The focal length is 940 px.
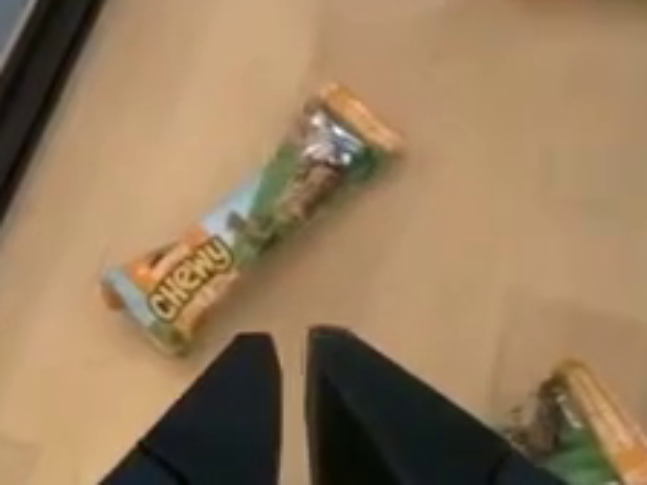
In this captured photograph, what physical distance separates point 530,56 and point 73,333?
0.211 meters

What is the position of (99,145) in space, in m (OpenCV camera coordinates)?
(-0.093, -0.040, 0.377)

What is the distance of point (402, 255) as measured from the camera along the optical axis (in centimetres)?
34.9

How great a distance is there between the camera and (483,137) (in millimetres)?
372

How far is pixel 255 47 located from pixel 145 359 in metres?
0.145

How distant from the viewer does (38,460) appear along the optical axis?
12.46 inches

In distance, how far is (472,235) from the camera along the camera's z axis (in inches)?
13.86

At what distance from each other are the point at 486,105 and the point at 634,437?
14.0cm

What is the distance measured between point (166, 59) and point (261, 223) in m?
0.109

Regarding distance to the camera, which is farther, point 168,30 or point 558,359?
point 168,30

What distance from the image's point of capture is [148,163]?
0.372m

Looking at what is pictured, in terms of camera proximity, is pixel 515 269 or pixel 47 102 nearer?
pixel 515 269

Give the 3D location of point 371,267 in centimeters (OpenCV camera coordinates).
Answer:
(1.6, 0.9, 34.8)

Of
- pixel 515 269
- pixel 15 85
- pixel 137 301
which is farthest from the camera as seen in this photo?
pixel 15 85

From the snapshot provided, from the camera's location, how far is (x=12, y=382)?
1.081 feet

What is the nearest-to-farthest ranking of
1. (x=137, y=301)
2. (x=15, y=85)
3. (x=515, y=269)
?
(x=137, y=301), (x=515, y=269), (x=15, y=85)

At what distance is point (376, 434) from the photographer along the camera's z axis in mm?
79

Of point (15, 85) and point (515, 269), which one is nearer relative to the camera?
point (515, 269)

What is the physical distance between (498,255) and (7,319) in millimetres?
182

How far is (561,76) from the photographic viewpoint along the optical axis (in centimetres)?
38.4

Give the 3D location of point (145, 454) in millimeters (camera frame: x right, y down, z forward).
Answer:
(-14, 17, 72)

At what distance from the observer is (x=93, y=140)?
0.378 meters

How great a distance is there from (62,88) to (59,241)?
7.4 centimetres
